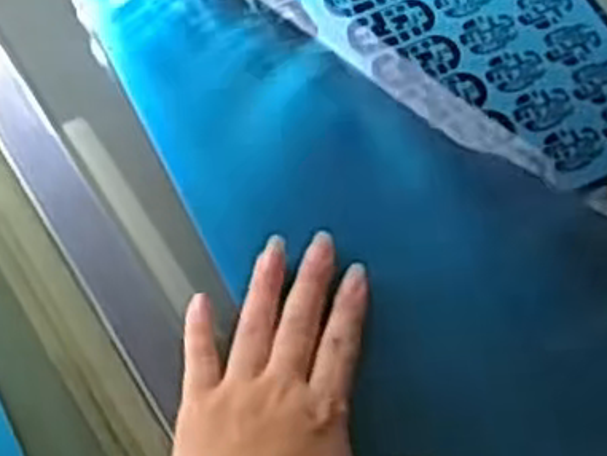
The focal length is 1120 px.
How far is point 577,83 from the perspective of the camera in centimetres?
63.8

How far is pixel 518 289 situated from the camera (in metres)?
0.55

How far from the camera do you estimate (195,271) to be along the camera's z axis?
0.57 meters

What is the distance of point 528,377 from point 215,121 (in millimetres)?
218

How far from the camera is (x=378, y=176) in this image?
592 millimetres

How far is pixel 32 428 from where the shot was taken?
1.762 ft

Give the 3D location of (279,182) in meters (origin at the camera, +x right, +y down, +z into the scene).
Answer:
(-0.013, -0.024, 0.599)

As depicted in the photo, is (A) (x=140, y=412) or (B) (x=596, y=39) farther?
(B) (x=596, y=39)

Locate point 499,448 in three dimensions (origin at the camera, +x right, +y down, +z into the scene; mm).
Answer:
(94, 106, 543)

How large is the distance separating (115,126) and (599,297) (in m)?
0.27

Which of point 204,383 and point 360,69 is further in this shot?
point 360,69

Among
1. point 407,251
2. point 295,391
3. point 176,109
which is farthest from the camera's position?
point 176,109

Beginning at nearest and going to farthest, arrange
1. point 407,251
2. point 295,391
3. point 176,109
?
1. point 295,391
2. point 407,251
3. point 176,109

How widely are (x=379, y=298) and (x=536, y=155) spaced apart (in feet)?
0.41

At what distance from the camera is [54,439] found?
0.54 m

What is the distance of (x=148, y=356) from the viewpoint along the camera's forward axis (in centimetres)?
54.6

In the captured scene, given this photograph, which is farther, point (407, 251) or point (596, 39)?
point (596, 39)

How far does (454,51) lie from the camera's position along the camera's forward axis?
0.65 m

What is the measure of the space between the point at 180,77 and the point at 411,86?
0.430ft

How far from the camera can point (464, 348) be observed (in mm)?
551

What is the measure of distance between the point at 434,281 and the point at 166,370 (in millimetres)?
139

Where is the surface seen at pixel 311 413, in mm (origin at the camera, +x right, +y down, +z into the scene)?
(3, 83, 504)

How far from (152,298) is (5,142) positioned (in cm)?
12.5
